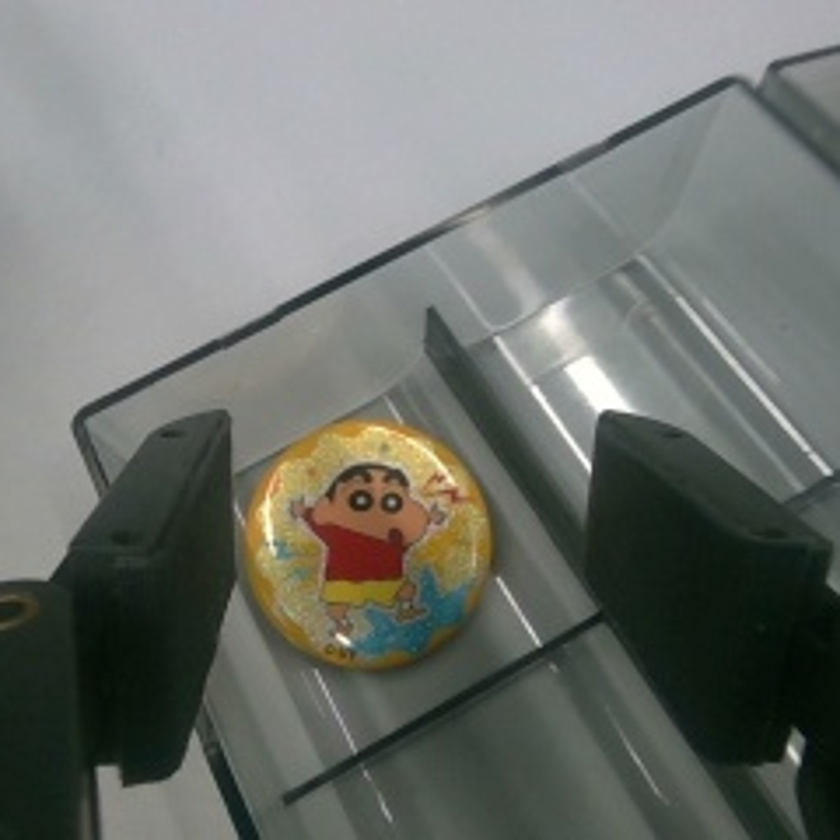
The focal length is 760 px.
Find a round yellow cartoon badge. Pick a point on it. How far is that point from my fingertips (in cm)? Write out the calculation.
Where the fingertips would meet: pixel (392, 464), depth ≈ 11.2 cm
Round yellow cartoon badge: pixel (365, 523), depth ≈ 13.5 cm
Ahead = object depth − fingertip depth = 13.5 − 11.2 = 2.3 cm
Right of the fingertips ≈ -0.3 cm
Down from the fingertips ≈ 1.2 cm
Straight-line distance = √(ahead² + right² + down²) = √(2.3² + (-0.3)² + 1.2²) = 2.6 cm
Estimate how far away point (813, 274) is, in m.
0.158
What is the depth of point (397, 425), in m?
0.140
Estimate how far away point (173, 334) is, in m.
0.171
